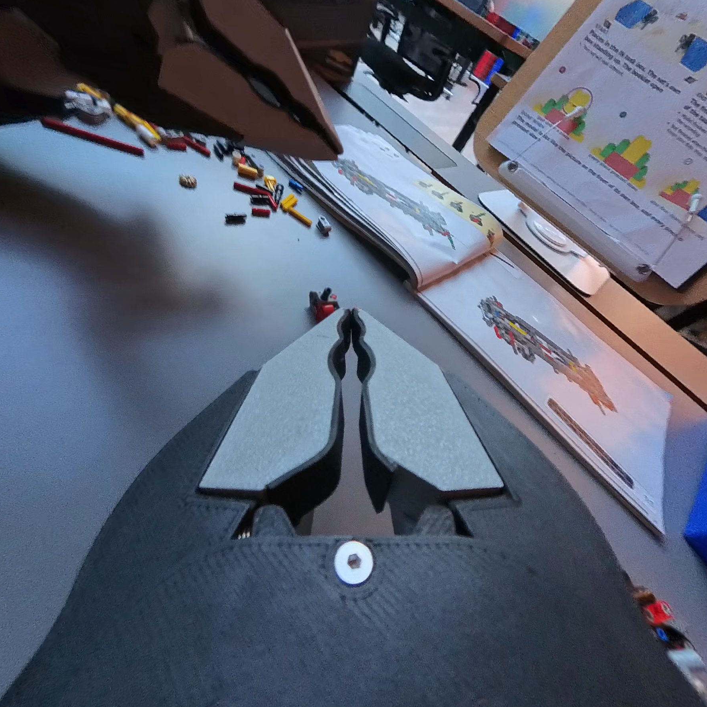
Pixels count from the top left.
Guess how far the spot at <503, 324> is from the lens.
About 30.9 centimetres from the camera.
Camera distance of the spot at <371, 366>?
The depth is 9.9 centimetres.
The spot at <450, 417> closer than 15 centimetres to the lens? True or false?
True
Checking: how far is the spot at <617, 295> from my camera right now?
Roughly 50.1 centimetres.
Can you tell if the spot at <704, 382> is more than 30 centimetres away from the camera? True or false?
True
